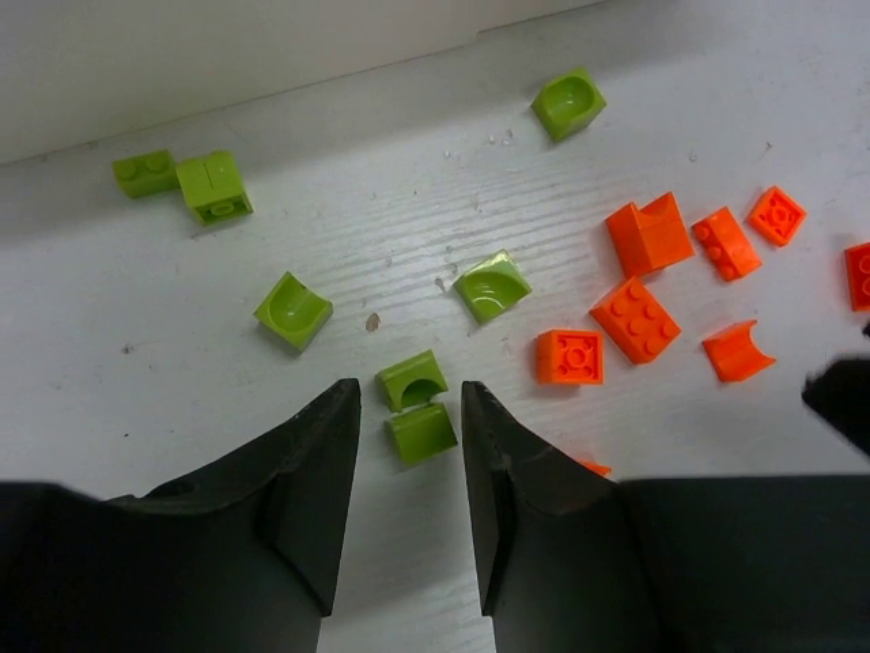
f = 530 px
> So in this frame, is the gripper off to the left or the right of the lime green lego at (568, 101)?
Left.
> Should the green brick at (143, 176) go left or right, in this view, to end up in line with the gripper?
Right.
